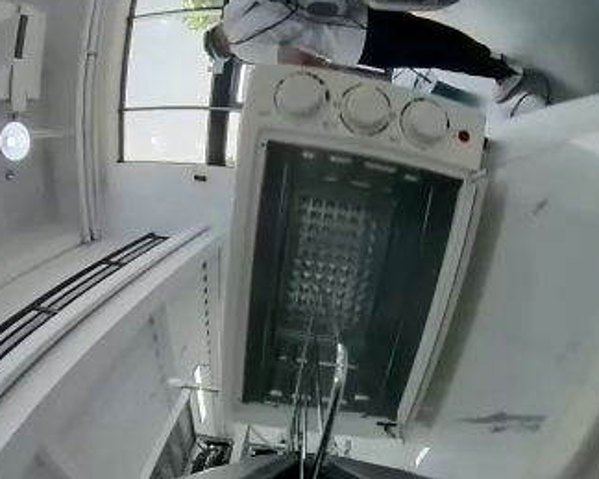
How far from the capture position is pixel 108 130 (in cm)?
446.0

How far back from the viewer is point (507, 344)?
0.669 ft

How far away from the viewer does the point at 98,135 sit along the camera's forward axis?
444.8 cm

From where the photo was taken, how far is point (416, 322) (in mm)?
336

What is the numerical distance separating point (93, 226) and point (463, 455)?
5865mm

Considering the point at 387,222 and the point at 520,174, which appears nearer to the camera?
the point at 520,174

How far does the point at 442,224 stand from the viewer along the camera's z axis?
0.328 metres

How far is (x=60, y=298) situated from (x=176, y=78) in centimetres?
373.4

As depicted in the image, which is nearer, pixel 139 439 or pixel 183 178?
pixel 139 439

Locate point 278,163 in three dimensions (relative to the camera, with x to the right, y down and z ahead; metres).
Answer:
(-0.023, -0.084, 0.317)

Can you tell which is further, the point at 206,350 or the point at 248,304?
the point at 206,350

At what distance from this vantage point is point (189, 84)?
438.4cm

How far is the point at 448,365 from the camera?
0.290 m

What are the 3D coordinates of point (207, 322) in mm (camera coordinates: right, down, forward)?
(-1822, 1571, 5201)

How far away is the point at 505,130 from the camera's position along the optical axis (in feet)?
0.906

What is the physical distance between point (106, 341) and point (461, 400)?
2.470m

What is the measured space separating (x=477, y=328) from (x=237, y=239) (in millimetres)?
272
